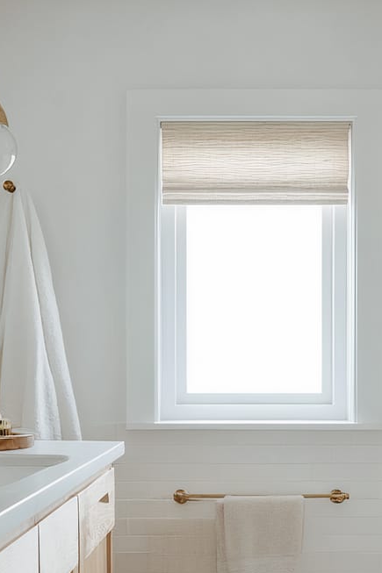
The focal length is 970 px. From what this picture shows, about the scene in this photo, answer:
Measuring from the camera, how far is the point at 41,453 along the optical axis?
7.55 feet

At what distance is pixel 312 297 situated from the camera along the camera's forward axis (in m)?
3.27

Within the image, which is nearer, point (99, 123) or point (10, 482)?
point (10, 482)

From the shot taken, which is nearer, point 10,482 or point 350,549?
point 10,482

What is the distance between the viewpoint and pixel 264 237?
10.8 ft

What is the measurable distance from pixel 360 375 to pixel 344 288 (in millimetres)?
311

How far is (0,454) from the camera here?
2240 millimetres

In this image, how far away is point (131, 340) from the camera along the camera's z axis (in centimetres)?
316

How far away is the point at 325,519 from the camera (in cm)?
310

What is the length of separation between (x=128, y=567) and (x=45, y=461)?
1037 mm

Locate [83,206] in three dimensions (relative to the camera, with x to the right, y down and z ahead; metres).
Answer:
(-0.35, -0.26, 3.23)

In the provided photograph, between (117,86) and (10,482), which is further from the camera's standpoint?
(117,86)

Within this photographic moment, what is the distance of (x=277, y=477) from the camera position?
10.2 ft

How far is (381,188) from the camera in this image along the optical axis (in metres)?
3.18

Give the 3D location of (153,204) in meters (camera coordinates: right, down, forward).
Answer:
(-0.12, -0.26, 3.21)

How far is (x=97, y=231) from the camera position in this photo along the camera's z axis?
3.22 metres

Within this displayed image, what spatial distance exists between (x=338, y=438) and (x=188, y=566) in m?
0.64

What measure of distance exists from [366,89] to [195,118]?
0.57 metres

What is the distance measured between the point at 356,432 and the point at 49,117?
1.44 metres

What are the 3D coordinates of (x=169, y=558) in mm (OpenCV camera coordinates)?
(-71, 876, 3034)

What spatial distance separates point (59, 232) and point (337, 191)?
0.92 metres
